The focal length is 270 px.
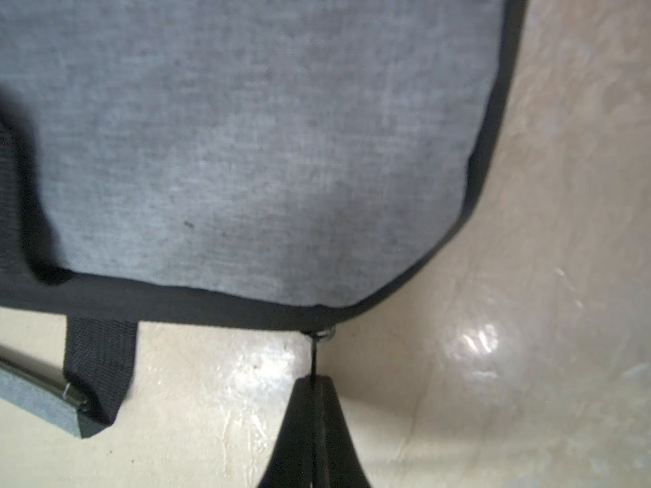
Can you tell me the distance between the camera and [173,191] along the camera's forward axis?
0.240 feet

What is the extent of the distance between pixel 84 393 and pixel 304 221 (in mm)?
130

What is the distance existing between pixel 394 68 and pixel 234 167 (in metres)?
0.047

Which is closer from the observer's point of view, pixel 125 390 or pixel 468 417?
pixel 468 417

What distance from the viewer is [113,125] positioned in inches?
2.77

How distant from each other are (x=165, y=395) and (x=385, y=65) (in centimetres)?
14.0

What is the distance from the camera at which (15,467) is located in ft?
0.460

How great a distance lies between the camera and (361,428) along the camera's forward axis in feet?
0.338

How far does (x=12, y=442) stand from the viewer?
137 millimetres

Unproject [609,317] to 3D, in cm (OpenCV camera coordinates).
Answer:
(8.3, 2.0, 8.4)

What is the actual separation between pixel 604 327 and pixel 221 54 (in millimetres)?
128

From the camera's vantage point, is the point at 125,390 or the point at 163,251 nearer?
the point at 163,251

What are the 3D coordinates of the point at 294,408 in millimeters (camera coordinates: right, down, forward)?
(-9, 44, 78)

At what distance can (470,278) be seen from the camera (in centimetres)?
8.9

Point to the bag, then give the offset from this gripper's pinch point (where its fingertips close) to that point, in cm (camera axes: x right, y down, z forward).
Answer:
(243, 147), offset (-1.8, -7.4, -2.5)

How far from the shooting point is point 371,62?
2.68 inches

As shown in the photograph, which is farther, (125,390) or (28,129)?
(125,390)

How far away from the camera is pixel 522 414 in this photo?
93mm
